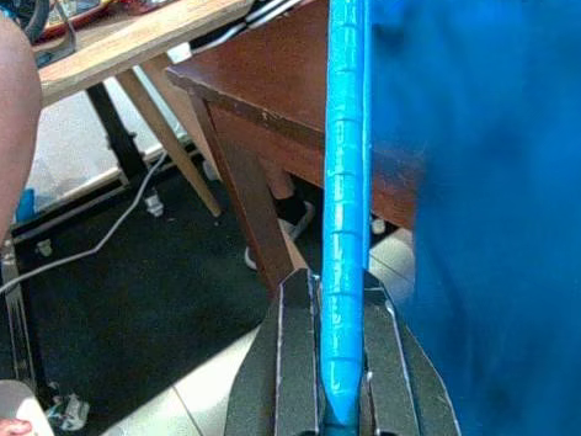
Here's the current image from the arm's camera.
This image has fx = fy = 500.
Q1. The surface at (304, 159) or the surface at (437, 409), which one's closer?
A1. The surface at (437, 409).

Q2. Which is nearer to the camera, would you say: the surface at (40, 435) or the surface at (42, 388)?
A2. The surface at (40, 435) is in front.

Q3. which one closer to camera, the surface at (68, 47) or the surface at (335, 58)?
A3. That would be the surface at (335, 58).

Q4. Where along the depth axis is the surface at (255, 350), counting from the camera?
A4. About 8.1 cm from the camera.

Q5. Based on this photo, what's the distance between the surface at (437, 409) and the surface at (68, 47)?
A5. Just about 79.0 cm.

